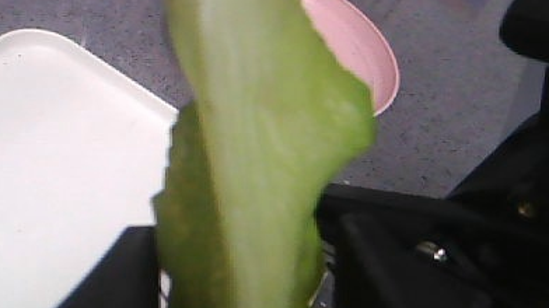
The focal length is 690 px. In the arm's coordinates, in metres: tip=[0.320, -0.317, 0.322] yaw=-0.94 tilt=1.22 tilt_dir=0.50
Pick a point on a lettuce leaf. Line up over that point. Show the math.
Lettuce leaf: pixel (245, 178)
Going straight down, the gripper lands at: (243, 268)
Gap right in the picture ≈ -0.009 m
Gap up in the picture ≈ -0.001 m
Picture right, in the arm's axes = (cos(yaw), sin(yaw)) = (cos(-0.94), sin(-0.94)) = (0.590, -0.808)
Picture up, in the arm's axes = (-sin(yaw), cos(yaw)) = (0.808, 0.590)
Move = gap right × picture right + gap up × picture up = -0.009 × (0.590, -0.808) + (-0.001) × (0.808, 0.590) = (-0.006, 0.007) m
Goal = tip + move = (0.320, -0.317) + (-0.006, 0.007) = (0.314, -0.310) m
Length of the move = √((-0.006)² + 0.007²) = 0.009 m
Already lined up (within 0.02 m)? 0.009 < 0.02, so yes
